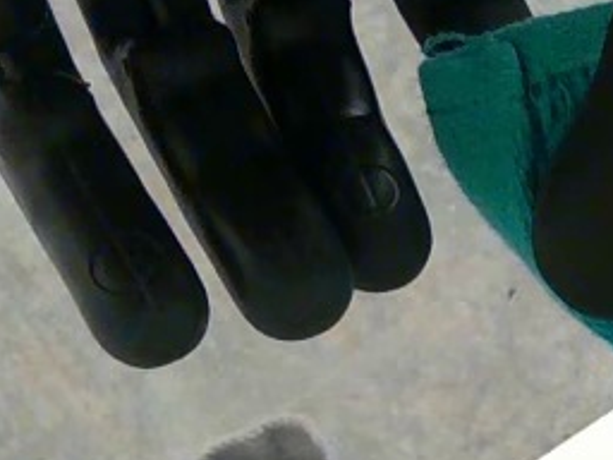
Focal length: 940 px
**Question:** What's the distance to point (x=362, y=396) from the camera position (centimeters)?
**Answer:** Estimated at 58.3cm.

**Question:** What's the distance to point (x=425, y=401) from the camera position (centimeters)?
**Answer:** Estimated at 58.2cm.

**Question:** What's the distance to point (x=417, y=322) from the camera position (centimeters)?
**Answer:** Estimated at 58.0cm.

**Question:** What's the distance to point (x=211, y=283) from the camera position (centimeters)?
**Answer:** Estimated at 58.4cm.

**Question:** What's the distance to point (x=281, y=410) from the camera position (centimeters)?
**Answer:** Estimated at 58.5cm.

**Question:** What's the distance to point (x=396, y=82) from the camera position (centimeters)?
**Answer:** Estimated at 57.2cm.

